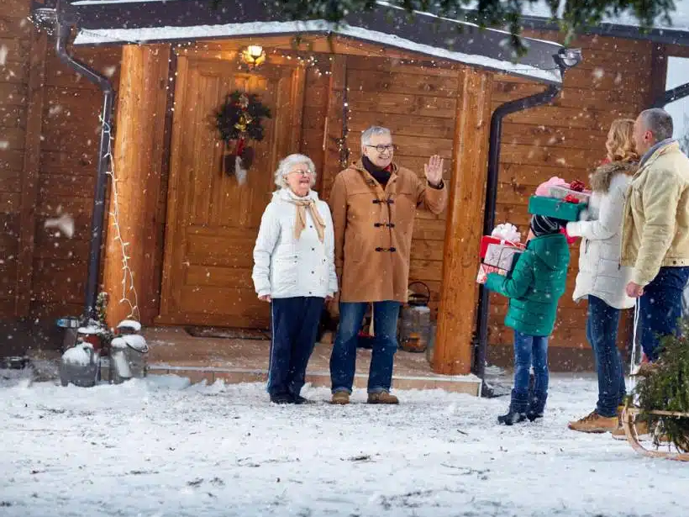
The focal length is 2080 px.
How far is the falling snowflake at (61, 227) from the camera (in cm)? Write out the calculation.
Edges: (44, 226), (75, 226)
Physical size: about 27.0 cm
Size in pixels = 75 - 44 = 31 px
Distance = focal length * physical size / size in pixels = 2080 * 27.0 / 31 = 1811.6 cm
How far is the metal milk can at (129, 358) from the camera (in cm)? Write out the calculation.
Edges: (129, 333), (129, 379)
Physical size: about 32.1 cm
Size in pixels = 379 - 333 = 46 px
Distance = focal length * physical size / size in pixels = 2080 * 32.1 / 46 = 1451.5 cm
